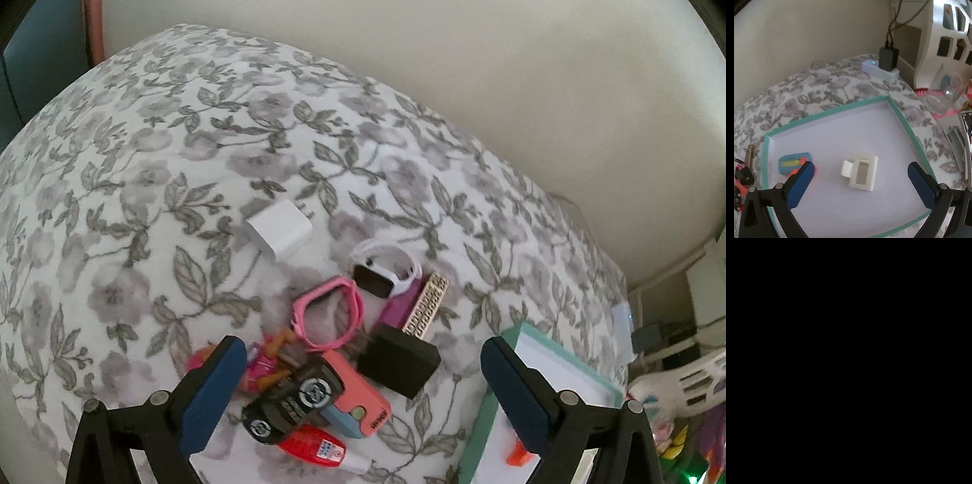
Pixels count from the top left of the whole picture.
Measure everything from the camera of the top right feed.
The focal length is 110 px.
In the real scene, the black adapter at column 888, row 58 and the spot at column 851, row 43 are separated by 26.0 centimeters, point to point.
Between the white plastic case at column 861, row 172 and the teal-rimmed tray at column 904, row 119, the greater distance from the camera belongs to the teal-rimmed tray.
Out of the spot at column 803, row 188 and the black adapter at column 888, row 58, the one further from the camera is the black adapter at column 888, row 58.
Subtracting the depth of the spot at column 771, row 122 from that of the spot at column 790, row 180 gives -20.2 centimeters.
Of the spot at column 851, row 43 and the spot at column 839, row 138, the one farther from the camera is the spot at column 851, row 43.
